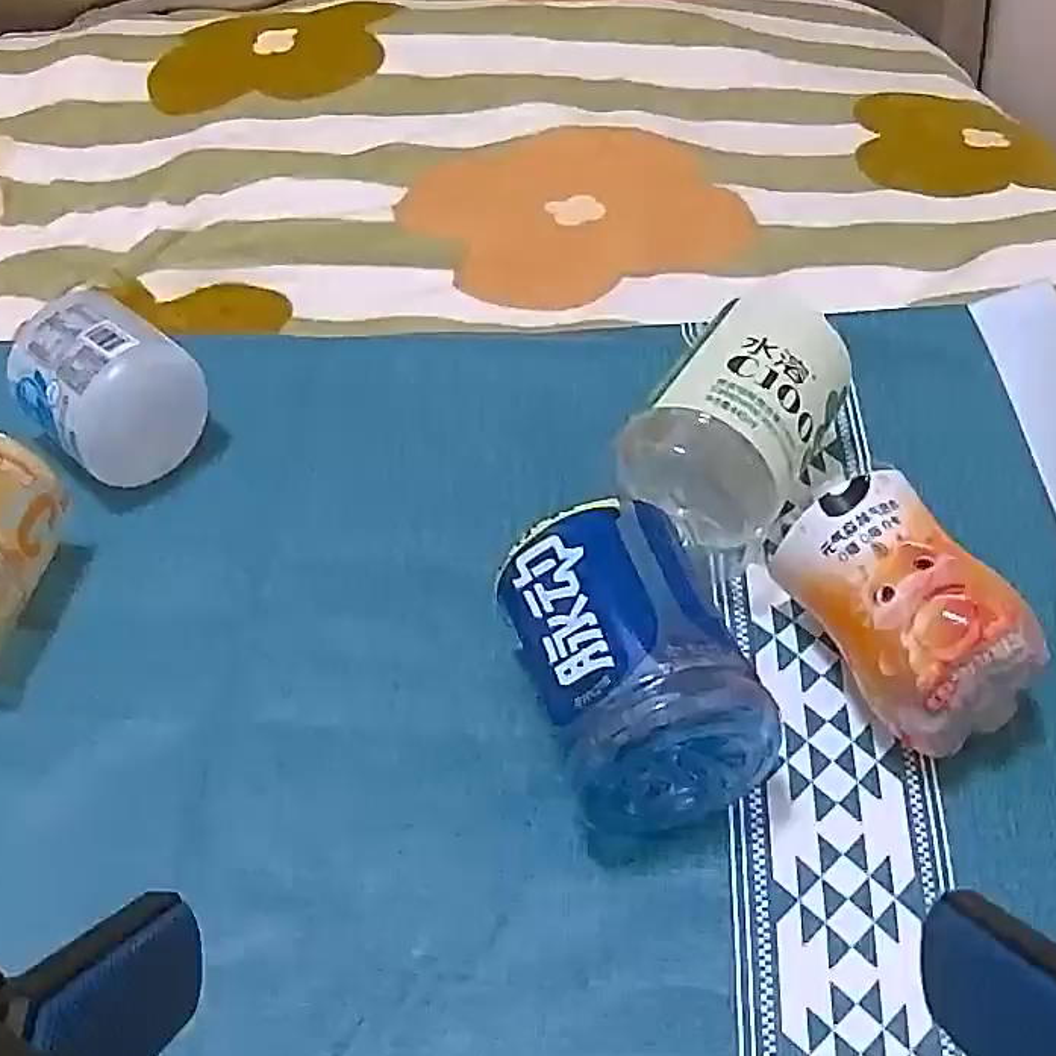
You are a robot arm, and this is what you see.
<question>Counting objects from the left edge of the photo, would the green-and-white cup located at (738, 420) be counted before the orange cup located at (920, 612)?</question>
<answer>Yes</answer>
<question>If a strip of tape covers one side edge of the picture far enough to hide the orange cup located at (920, 612) but not the blue cup located at (634, 677), which edge is it on: left or right?</question>
<answer>Right</answer>
<question>Which half of the photo would you search to find the green-and-white cup located at (738, 420), left or right?</question>
<answer>Right</answer>
